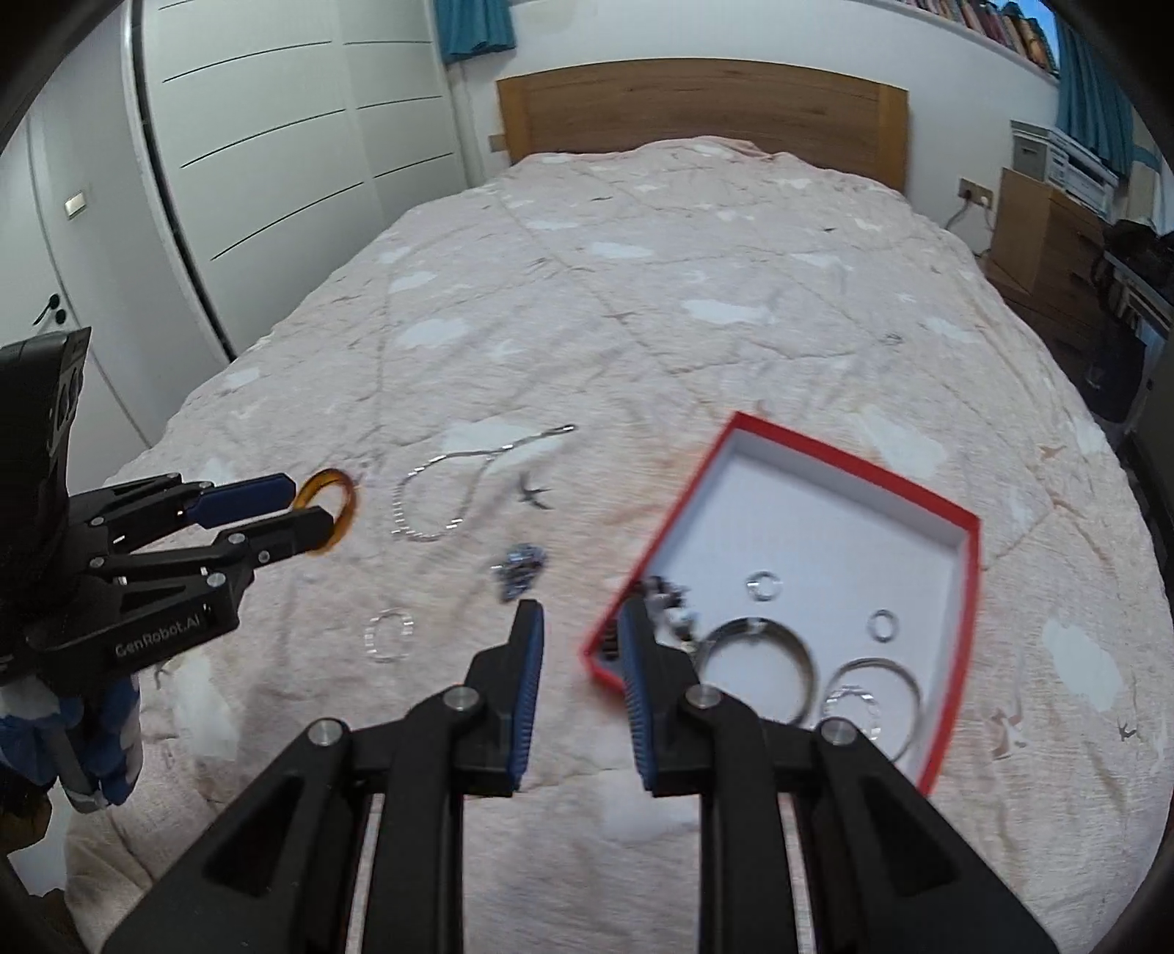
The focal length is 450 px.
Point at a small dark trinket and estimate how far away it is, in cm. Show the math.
Position in the image: (519, 566)
Edges: (500, 588), (542, 548)
Apparent size = √((542 − 500)² + (588 − 548)²) = 58 px
Actual size ≈ 3.8 cm
Depth = focal length × actual size / apparent size = 450 × 3.8 / 58 = 29.5 cm
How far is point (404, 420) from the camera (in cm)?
40.8
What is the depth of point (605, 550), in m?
0.289
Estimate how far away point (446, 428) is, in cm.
39.1
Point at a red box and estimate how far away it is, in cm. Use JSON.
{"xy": [947, 507], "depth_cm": 23.5}
